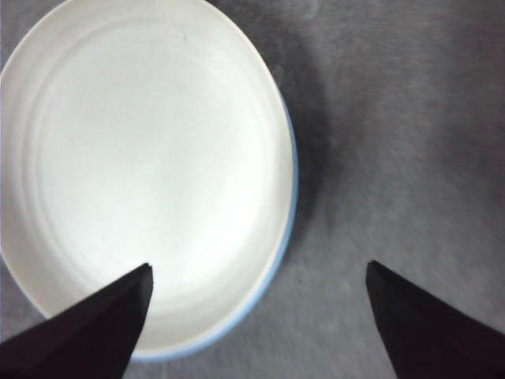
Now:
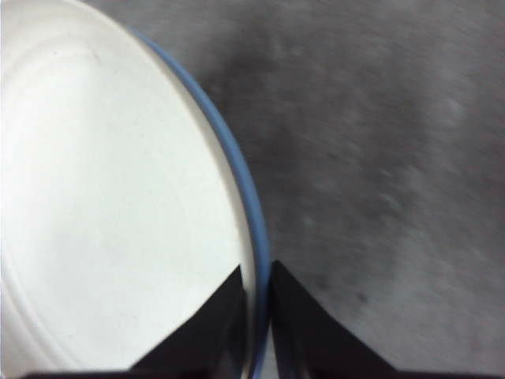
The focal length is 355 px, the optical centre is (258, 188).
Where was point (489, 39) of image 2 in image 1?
out of view
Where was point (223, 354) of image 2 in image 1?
on the gripper
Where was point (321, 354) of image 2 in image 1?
on the gripper
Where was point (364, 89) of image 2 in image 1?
out of view
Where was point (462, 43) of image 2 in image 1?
out of view
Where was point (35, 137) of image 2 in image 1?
out of view
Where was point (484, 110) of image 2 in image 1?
out of view
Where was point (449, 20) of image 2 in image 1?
out of view
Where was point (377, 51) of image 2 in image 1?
out of view
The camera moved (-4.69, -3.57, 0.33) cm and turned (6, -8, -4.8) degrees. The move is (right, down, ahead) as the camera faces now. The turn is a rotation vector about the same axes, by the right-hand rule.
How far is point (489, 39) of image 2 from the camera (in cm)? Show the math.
Same point in image 1: out of view, so can't triangulate
Depth by eye ≈ 19.6 cm
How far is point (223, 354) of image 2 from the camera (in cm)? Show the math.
Same point in image 1: it moves with the camera, so can't triangulate
Depth by eye ≈ 7.6 cm
